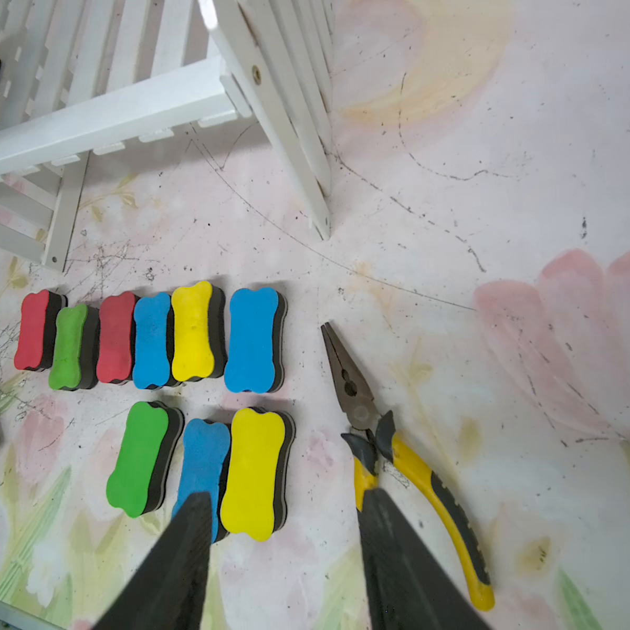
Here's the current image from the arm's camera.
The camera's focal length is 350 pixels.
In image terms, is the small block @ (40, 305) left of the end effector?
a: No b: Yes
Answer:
b
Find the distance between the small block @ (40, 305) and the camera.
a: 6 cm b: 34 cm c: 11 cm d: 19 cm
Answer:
b
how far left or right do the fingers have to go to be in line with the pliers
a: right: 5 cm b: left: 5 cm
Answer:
a
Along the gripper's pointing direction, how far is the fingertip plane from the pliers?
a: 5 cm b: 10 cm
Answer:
b
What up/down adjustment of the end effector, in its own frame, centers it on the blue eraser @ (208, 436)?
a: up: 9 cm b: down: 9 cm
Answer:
b
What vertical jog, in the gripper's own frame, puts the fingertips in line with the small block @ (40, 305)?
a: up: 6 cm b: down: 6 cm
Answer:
b
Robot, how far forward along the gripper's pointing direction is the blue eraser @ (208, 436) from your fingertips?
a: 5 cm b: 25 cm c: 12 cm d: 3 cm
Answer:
c
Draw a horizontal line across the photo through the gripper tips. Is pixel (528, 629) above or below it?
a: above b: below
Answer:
b
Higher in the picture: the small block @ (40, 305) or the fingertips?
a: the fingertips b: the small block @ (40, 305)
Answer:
b
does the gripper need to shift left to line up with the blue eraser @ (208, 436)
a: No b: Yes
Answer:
b
